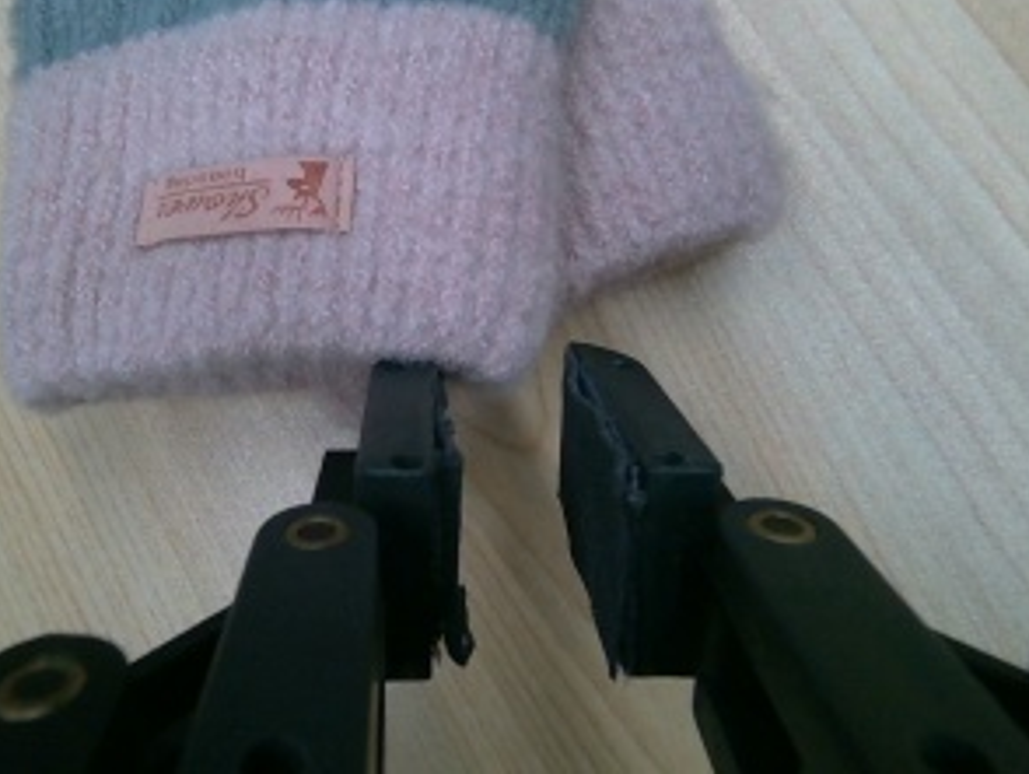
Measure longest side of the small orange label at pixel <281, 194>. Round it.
3 cm.
